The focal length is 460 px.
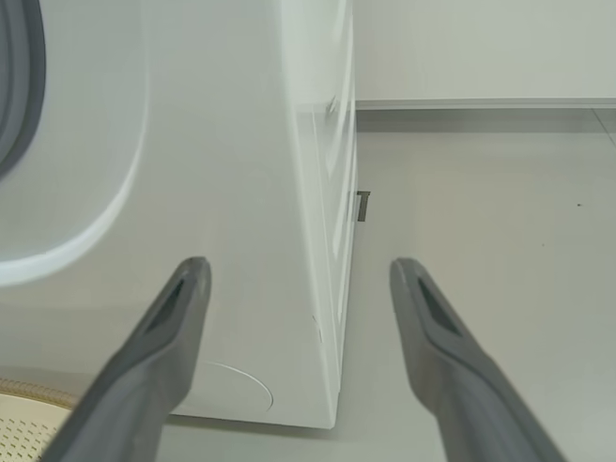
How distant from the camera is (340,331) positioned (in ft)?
1.526

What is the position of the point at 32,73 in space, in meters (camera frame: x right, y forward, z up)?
(-0.148, 0.238, 0.085)

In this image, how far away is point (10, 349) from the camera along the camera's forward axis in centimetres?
39.9

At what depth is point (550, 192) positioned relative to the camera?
2.381ft

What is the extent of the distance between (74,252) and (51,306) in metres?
0.070

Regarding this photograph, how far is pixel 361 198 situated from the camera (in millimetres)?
742

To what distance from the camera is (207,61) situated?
0.679 ft

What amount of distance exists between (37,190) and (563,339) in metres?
0.539

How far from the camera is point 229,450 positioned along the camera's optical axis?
445 millimetres

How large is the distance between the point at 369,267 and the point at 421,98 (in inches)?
14.39

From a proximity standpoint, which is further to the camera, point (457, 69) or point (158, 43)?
point (457, 69)

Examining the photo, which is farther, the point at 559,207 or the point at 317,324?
the point at 559,207

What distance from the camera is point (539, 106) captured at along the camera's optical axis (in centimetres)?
81.8

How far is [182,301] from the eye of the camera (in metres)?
0.087

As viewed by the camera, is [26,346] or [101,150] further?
[26,346]

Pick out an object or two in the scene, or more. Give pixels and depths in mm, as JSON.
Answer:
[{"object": "washing machine", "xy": [207, 128], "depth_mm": 230}]

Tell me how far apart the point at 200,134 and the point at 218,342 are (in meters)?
0.180

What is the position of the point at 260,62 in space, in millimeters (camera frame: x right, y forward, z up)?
(-21, 205, 75)
